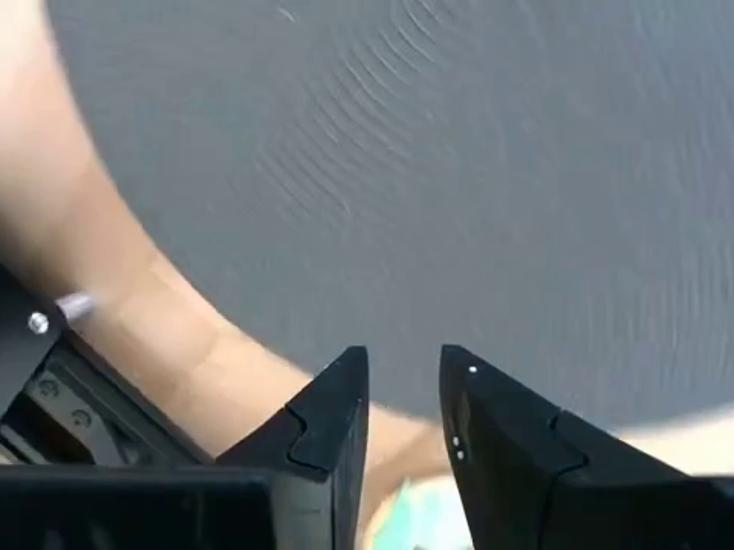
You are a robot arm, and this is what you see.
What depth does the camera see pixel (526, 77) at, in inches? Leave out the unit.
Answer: 7.0
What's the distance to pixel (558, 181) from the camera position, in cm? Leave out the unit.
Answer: 18.7
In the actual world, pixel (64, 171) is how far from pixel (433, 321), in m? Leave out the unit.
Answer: 0.168
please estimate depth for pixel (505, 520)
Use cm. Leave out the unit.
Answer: 6.9
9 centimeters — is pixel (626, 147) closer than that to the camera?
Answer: No
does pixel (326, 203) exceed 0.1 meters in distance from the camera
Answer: Yes
